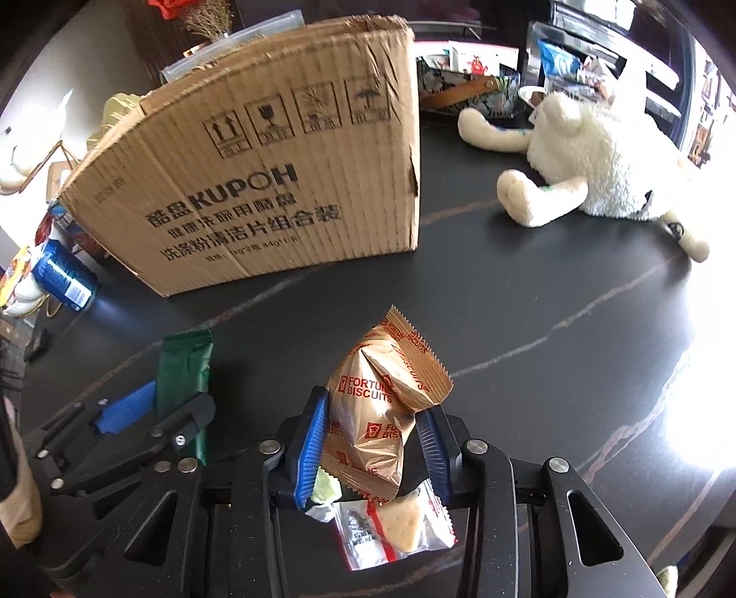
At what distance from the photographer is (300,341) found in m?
0.18

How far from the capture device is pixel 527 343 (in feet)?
0.54

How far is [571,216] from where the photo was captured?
0.677 ft

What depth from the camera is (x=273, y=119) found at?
3.77 inches

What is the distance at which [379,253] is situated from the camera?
200 millimetres

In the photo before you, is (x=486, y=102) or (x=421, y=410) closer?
(x=421, y=410)

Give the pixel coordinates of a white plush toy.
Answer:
(598, 161)

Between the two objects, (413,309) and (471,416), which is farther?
(413,309)

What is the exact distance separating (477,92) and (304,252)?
28.4 centimetres

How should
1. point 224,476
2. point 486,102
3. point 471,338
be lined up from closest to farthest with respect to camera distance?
1. point 224,476
2. point 471,338
3. point 486,102

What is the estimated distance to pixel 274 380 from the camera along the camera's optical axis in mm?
174

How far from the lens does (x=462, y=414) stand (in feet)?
0.50

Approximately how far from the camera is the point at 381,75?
0.08 meters

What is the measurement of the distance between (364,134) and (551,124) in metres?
0.20

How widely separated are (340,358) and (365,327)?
0.084 feet

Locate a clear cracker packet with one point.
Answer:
(391,533)

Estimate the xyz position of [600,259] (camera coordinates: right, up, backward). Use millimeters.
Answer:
(197, 50, -184)

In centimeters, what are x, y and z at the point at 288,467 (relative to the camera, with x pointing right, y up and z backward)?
(-2.4, -4.2, -6.9)

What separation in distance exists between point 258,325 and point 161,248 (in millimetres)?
95
